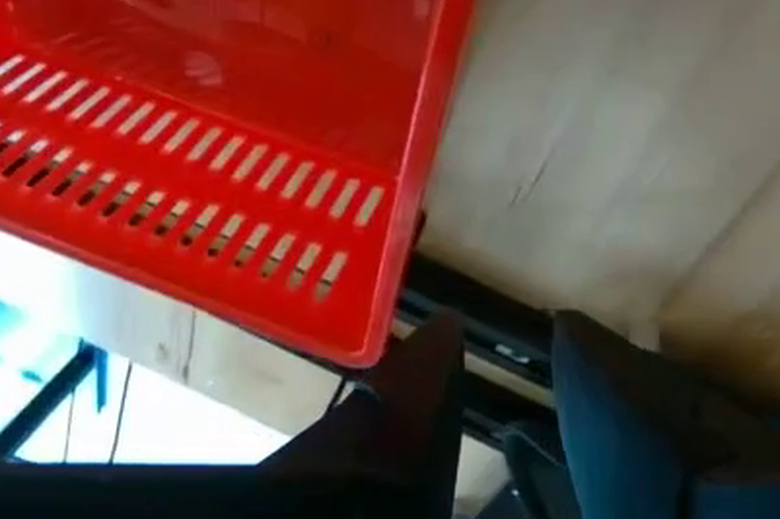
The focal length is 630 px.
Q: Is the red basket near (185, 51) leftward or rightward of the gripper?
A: To grasp the red basket near (185, 51), the jaws have to slide left.
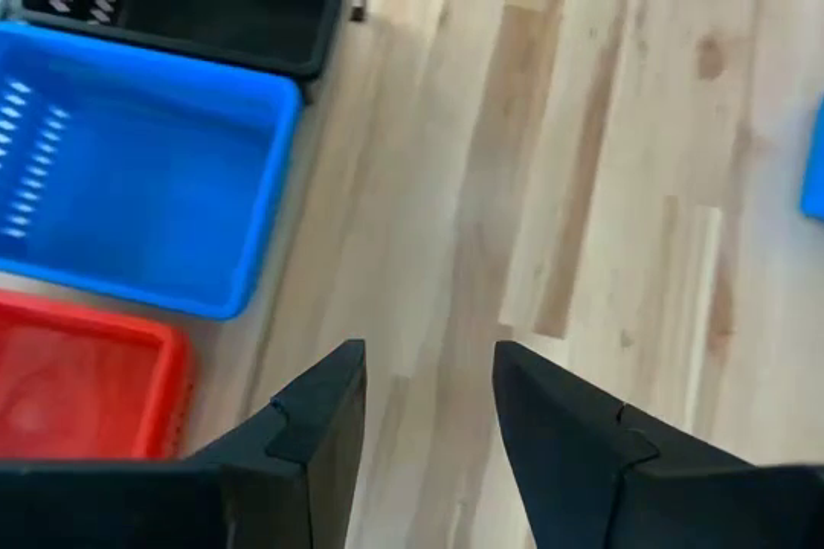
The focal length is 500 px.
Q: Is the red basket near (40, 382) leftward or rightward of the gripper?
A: To grasp the red basket near (40, 382), the jaws have to slide left.
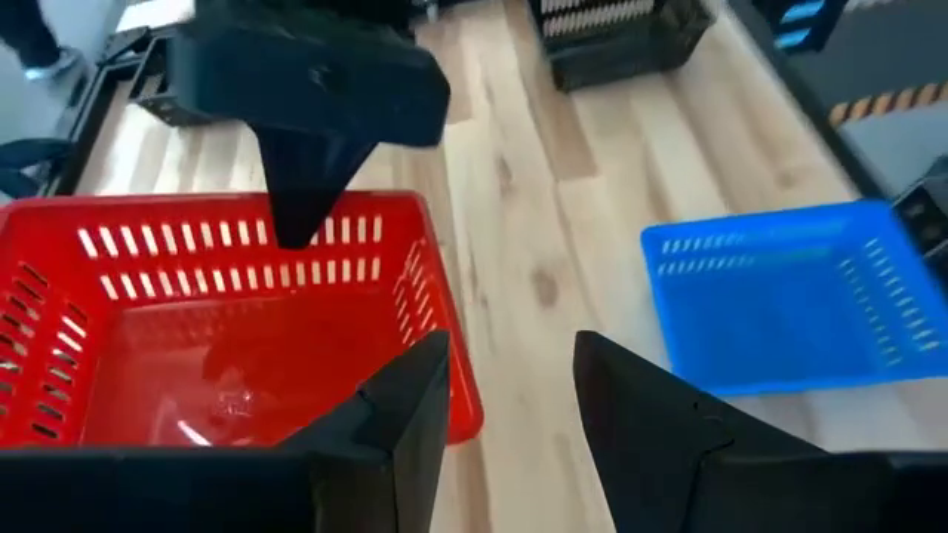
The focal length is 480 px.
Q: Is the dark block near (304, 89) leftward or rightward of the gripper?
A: To grasp the dark block near (304, 89), the jaws have to slide left.
